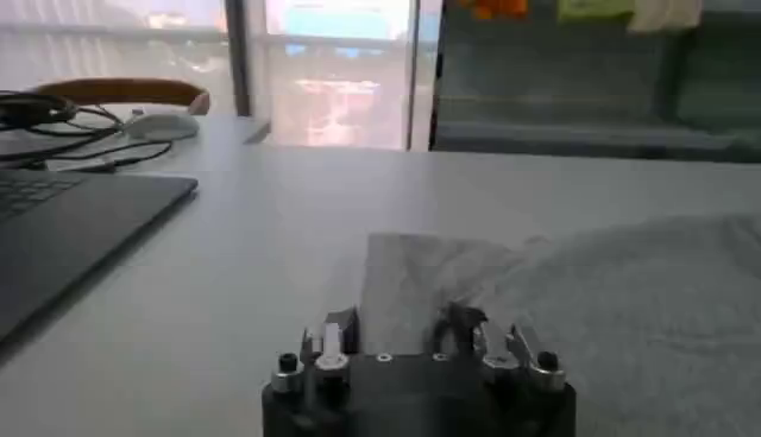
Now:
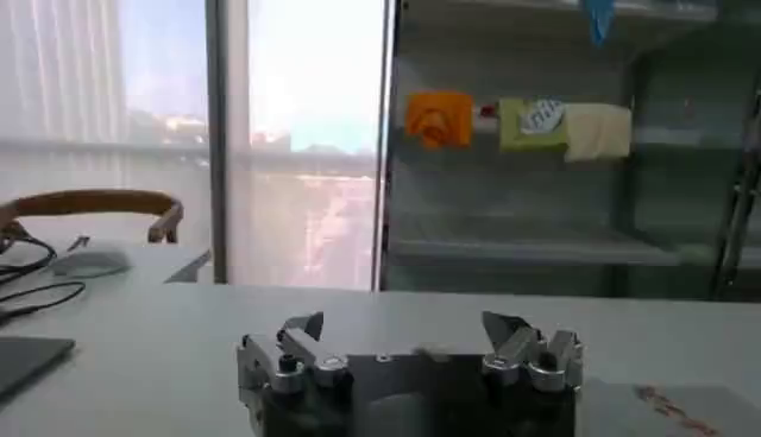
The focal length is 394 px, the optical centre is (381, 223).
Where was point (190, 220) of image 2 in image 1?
[214, 111]
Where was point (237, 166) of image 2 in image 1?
[257, 53]
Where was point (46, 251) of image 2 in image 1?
[110, 120]
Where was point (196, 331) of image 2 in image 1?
[302, 179]
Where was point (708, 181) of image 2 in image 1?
out of view
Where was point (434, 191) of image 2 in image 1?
[472, 76]
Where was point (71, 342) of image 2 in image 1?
[196, 181]
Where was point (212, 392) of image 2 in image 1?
[348, 219]
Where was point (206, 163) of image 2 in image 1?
[225, 48]
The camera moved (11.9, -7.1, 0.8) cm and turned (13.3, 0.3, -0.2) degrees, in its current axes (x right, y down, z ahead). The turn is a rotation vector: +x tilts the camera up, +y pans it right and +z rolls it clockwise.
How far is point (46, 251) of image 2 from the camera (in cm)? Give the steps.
Same point in image 1: (110, 120)
Lens distortion: small
With the camera's turn undone = (110, 120) rotated by (-13.3, -0.3, 0.2) degrees = (116, 213)
Disparity in x = 116 - 46 = 70 px
Pixels from centre = 116 - 381 = -265 px
Depth = (focal length · move right - pixels from centre · move ahead) / disparity = (394 · 11.9 - (-265) · 0.8) / 70 = (4688.6 - (-212)) / 70 = 4900.6 / 70 = 70.0 cm
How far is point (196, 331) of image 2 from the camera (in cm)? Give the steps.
Same point in image 1: (302, 179)
Lens distortion: small
With the camera's turn undone = (302, 179) rotated by (-13.3, -0.3, 0.2) degrees = (300, 271)
Disparity in x = 300 - 196 = 104 px
Pixels from centre = 300 - 381 = -81 px
Depth = (focal length · move right - pixels from centre · move ahead) / disparity = (394 · 11.9 - (-81) · 0.8) / 104 = (4688.6 - (-64.8)) / 104 = 4753.4 / 104 = 45.7 cm
